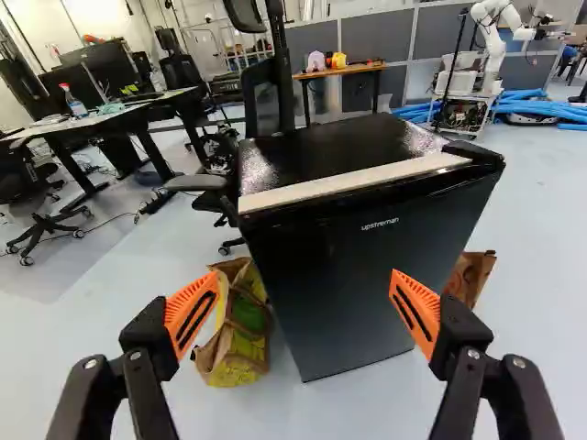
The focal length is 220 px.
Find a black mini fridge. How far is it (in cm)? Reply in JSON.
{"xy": [349, 201], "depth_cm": 35.3}
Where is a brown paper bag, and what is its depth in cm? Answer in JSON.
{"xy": [473, 266], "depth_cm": 82.1}
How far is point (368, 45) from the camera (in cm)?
247.0
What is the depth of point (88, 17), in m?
4.404
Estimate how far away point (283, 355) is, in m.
0.905
